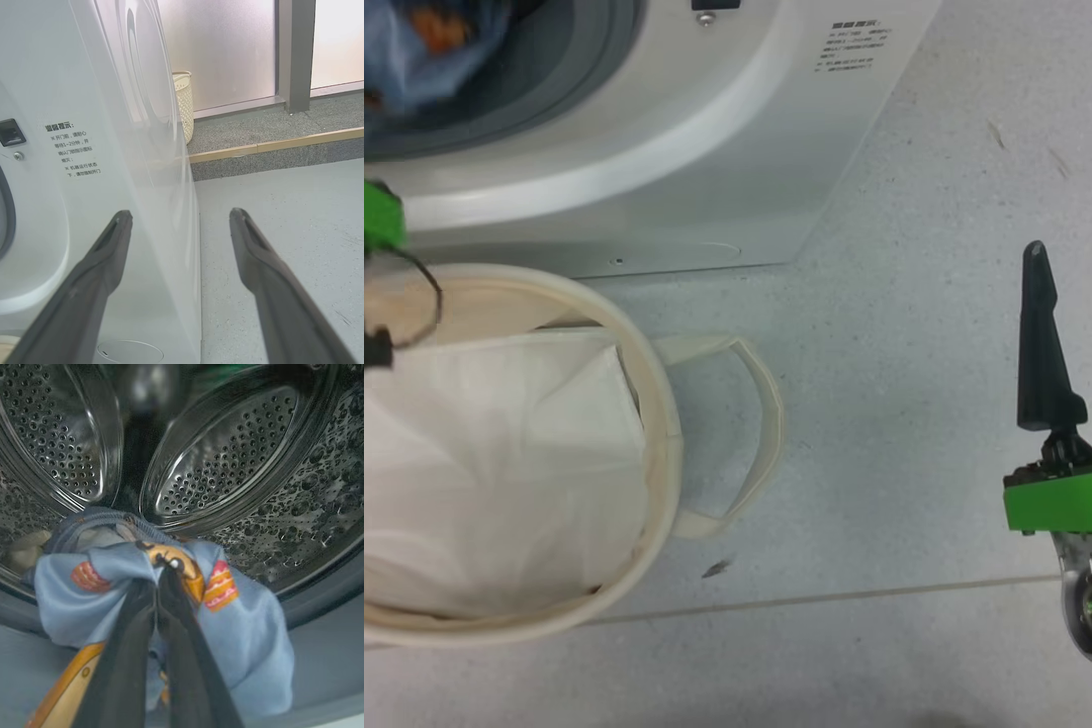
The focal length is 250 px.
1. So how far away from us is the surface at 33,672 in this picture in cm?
approximately 16.4 cm
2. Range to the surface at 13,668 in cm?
approximately 15.9 cm
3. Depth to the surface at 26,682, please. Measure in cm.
approximately 15.7 cm
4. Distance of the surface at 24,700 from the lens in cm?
approximately 14.8 cm
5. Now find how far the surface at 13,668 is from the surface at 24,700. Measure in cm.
approximately 2.3 cm
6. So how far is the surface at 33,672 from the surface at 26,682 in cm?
approximately 0.7 cm
